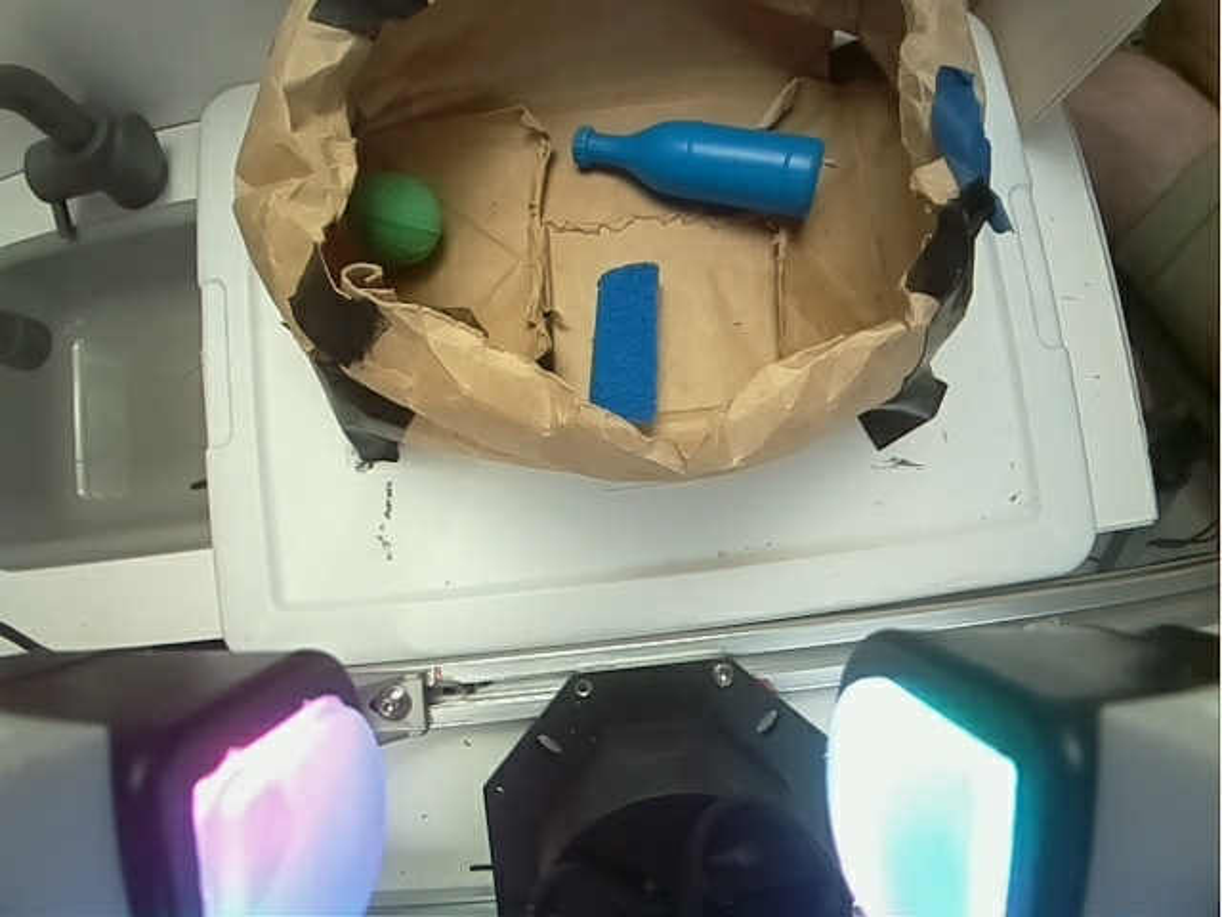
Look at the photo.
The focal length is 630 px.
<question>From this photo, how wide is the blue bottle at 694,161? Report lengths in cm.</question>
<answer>~3.2 cm.</answer>
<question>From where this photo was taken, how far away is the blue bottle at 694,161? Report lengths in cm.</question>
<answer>~26.8 cm.</answer>
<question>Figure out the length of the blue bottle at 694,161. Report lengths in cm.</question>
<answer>~10.9 cm.</answer>
